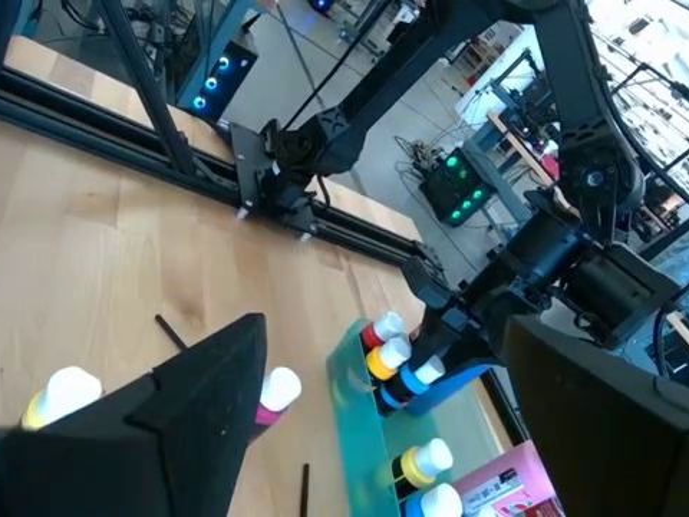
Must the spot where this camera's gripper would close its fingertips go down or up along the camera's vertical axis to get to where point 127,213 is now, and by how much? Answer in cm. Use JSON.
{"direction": "up", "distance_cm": 6.7}

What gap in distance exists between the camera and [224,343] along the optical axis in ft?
0.282

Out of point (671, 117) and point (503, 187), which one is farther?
point (671, 117)

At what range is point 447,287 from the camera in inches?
16.70

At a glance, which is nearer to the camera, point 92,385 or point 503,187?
point 92,385

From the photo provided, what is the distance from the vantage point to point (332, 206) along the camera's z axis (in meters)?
0.825

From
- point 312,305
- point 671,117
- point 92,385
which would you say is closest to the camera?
point 92,385

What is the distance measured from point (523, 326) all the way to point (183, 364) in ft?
0.224

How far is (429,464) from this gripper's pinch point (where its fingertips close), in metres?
0.345

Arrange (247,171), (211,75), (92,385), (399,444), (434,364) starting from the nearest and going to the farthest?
(92,385), (434,364), (399,444), (247,171), (211,75)

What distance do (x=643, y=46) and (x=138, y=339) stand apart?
211.41 inches

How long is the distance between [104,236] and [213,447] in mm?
452

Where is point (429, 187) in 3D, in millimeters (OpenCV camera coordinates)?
(713, -594, 3888)

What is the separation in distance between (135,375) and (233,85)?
81.18 inches

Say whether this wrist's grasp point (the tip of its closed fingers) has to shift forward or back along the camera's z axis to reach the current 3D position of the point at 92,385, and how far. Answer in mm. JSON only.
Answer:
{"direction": "forward", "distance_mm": 152}

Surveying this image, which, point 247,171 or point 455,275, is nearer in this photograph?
point 247,171

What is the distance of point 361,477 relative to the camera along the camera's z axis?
0.436m

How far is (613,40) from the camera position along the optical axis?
14.780 ft

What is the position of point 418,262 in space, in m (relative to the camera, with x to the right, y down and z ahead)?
(0.069, 0.003, 0.433)

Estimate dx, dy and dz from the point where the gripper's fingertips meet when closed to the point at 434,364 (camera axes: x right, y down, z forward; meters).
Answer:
(0.080, 0.089, 0.365)

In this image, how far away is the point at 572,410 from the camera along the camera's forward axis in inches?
3.16

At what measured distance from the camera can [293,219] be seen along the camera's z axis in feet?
2.218

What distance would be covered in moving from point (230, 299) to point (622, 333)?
0.381 meters

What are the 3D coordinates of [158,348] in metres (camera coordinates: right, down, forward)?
(-0.168, 0.081, 0.421)

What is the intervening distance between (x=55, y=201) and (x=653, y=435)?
20.38 inches

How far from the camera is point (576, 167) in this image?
0.396 m

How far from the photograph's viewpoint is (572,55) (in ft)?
1.368
